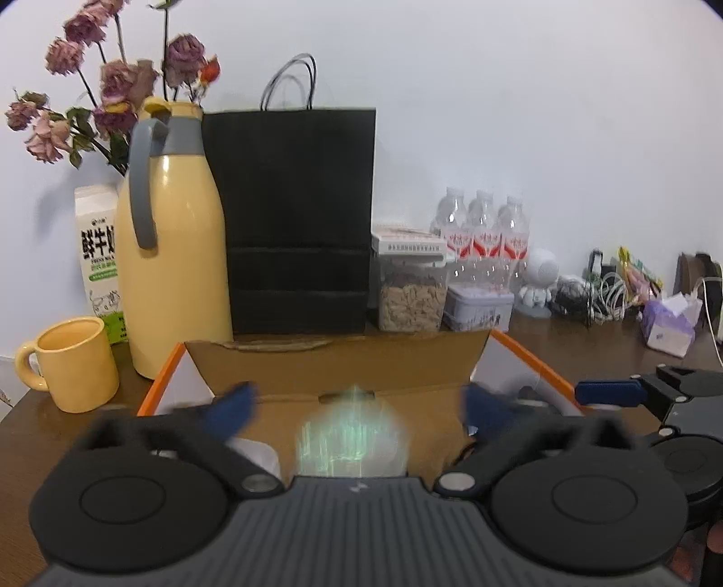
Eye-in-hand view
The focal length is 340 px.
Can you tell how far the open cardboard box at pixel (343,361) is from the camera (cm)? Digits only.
32.8
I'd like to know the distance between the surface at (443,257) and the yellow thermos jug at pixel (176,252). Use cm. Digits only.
33.8
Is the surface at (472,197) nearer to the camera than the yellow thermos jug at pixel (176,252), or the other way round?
yellow thermos jug at pixel (176,252)
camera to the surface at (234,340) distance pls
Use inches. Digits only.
18.2
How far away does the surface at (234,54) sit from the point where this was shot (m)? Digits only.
0.435
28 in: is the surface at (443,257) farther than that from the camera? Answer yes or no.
no
